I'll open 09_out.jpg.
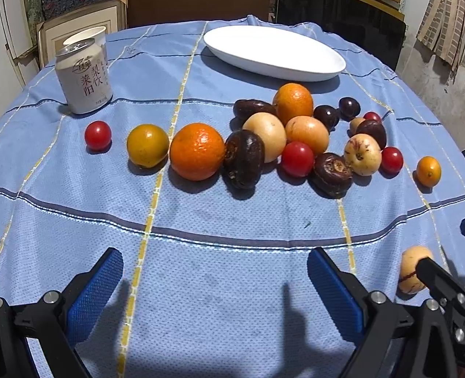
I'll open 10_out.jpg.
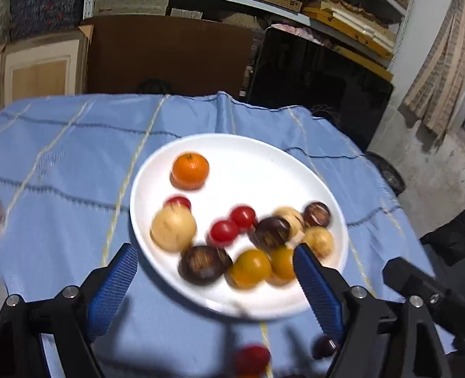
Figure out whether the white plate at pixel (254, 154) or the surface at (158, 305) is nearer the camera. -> The surface at (158, 305).
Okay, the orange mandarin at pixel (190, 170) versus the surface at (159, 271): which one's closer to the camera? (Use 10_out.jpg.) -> The surface at (159, 271).
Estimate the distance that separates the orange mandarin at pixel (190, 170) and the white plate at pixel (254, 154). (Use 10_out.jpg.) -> 12.0 cm.
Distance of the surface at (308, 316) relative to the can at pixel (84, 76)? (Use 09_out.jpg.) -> 31.3 cm.
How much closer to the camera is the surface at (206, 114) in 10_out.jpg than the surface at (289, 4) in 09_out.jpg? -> 176.9 cm.
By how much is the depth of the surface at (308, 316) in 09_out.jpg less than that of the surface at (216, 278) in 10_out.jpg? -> 5.7 cm.
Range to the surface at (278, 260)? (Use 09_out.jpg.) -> 14.9 cm.
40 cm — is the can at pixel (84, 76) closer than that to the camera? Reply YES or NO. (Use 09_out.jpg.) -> YES.
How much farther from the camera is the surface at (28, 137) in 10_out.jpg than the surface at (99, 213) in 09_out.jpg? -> 10.4 cm.
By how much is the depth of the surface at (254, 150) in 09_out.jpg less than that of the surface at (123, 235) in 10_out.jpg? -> 5.1 cm.
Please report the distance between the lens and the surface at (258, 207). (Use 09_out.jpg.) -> 17.4 cm.
